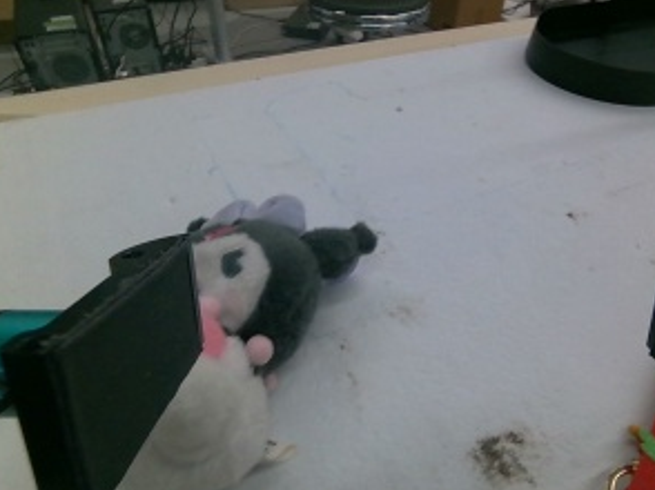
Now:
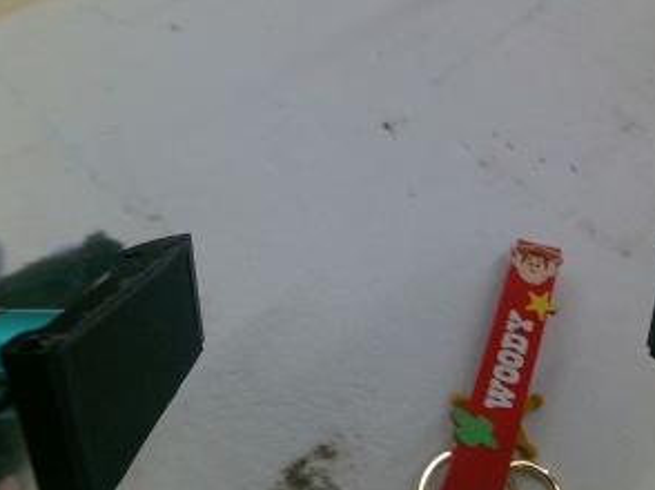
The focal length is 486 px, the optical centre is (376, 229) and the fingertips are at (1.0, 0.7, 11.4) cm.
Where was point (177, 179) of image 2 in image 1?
[397, 210]
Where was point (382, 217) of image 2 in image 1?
[565, 279]
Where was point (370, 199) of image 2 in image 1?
[556, 264]
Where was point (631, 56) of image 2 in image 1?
out of view
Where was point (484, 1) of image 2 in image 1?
[654, 144]
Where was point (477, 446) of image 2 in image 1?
out of view
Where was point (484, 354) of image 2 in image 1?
out of view
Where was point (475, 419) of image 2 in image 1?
out of view
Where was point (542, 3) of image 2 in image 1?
out of view
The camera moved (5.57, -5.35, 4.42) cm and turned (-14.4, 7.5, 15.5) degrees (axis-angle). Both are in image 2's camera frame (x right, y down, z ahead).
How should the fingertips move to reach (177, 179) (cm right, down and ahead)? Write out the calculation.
Same point in image 1: (397, 210)
Lens distortion: small
Without the rotation = (397, 210) rotated by (14.4, -7.5, -15.5) degrees = (310, 88)
Parallax in x = 310 - 177 = 133 px
Pixels from centre = 310 - 376 = -66 px
Depth = (focal length * move right - pixels from centre * move ahead) / parallax = (486 * 5.57 - (-66) * 4.42) / 133 = (2707.02 - (-291.72)) / 133 = 2998.74 / 133 = 22.5 cm
Right of the camera ≈ -9.4 cm
Down from the camera ≈ -2.4 cm
From the fingertips = (right, down, depth) - fingertips = (-9.4, -2.4, 22.5) - (1.0, 0.7, 11.4) = (-10.4, -3.1, 11.1) cm
Between the fingers? no
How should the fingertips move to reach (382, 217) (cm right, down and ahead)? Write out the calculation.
Same point in image 1: (565, 279)
Lens distortion: small
Without the rotation = (565, 279) rotated by (14.4, -7.5, -15.5) degrees = (488, 115)
Parallax in x = 488 - 382 = 106 px
Pixels from centre = 488 - 376 = 112 px
Depth = (focal length * move right - pixels from centre * move ahead) / parallax = (486 * 5.57 - 112 * 4.42) / 106 = (2707.02 - 495.04) / 106 = 2211.98 / 106 = 20.9 cm
Right of the camera = (x - centre x) * depth / focal length = (382 - 376) * 20.9 / 486 = 0.3 cm
Down from the camera = (y - centre y) * depth / focal length = (217 - 229) * 20.9 / 486 = -0.5 cm
From the fingertips = (right, down, depth) - fingertips = (0.3, -0.5, 20.9) - (1.0, 0.7, 11.4) = (-0.7, -1.2, 9.5) cm
Between the fingers? no
